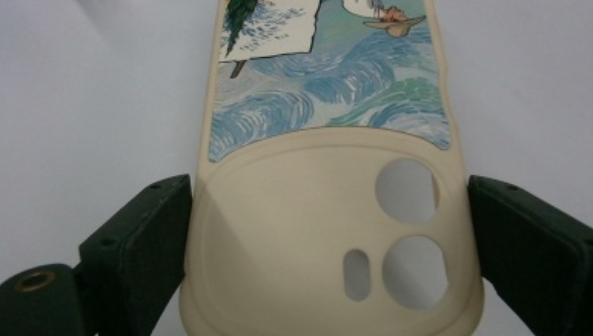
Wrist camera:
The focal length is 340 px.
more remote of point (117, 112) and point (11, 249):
point (117, 112)
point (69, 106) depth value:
16 centimetres
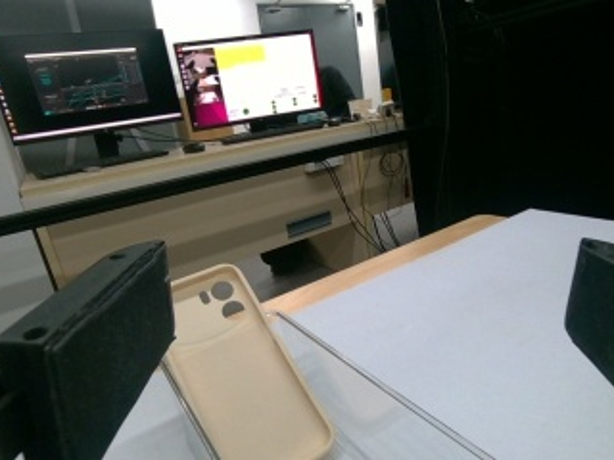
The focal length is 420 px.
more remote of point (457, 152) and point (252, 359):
point (457, 152)
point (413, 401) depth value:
32 centimetres
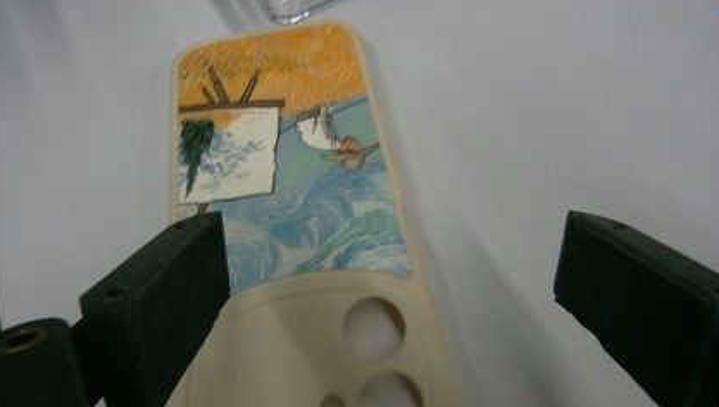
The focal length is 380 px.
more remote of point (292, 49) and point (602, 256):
point (292, 49)
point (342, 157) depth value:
14 centimetres
